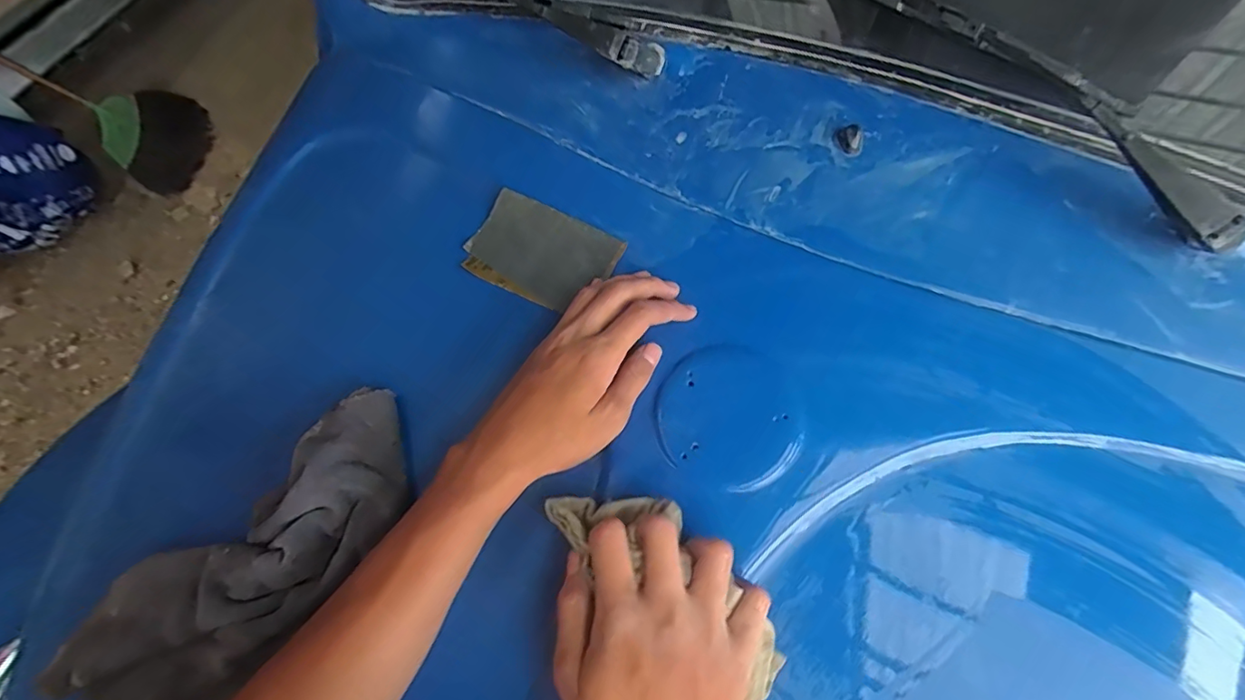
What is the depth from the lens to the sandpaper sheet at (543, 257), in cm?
41.3
